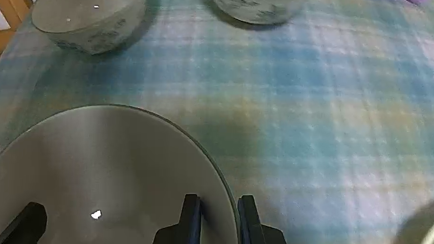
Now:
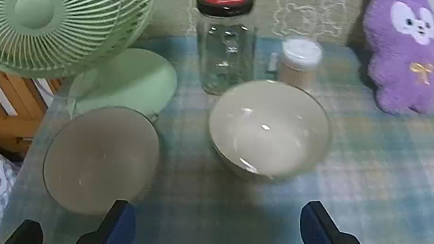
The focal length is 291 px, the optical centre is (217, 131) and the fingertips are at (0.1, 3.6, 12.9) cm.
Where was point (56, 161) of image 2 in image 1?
[46, 5]
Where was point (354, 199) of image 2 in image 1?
[348, 52]
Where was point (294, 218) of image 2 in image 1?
[290, 61]
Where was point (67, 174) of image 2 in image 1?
[56, 16]
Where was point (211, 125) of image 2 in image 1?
out of view
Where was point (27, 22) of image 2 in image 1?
out of view
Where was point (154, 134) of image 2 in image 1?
out of view
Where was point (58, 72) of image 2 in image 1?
out of view
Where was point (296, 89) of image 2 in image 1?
out of view
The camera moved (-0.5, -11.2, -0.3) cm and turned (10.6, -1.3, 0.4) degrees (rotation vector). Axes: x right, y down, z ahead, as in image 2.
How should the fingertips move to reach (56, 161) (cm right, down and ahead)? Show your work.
Match in image 1: (46, 5)
Lens distortion: too large to triangulate
Depth ~ 26.9 cm
Right of the camera ~ -16.8 cm
Down from the camera ~ 3.1 cm
From the fingertips = (right, down, depth) - fingertips = (-16.8, 3.1, 26.9) - (0.1, 3.6, 12.9) = (-16.9, -0.5, 14.0) cm
Is that point where the fingertips would close? no
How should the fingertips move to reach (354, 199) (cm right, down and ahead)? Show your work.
Match in image 1: (348, 52)
Lens distortion: too large to triangulate
Depth ~ 30.1 cm
Right of the camera ~ 15.7 cm
Down from the camera ~ 7.7 cm
From the fingertips = (right, down, depth) - fingertips = (15.7, 7.7, 30.1) - (0.1, 3.6, 12.9) = (15.6, 4.1, 17.2) cm
Is that point where the fingertips would close? no
